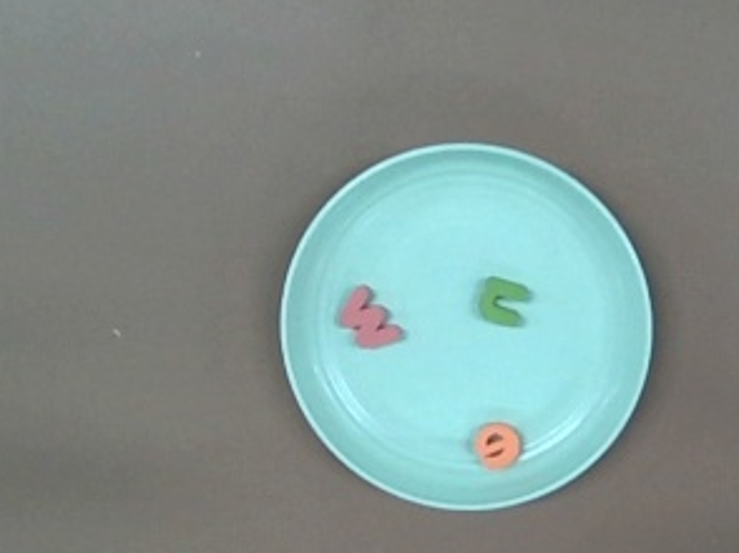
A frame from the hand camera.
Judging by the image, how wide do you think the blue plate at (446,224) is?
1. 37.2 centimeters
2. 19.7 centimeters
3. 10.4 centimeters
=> 2
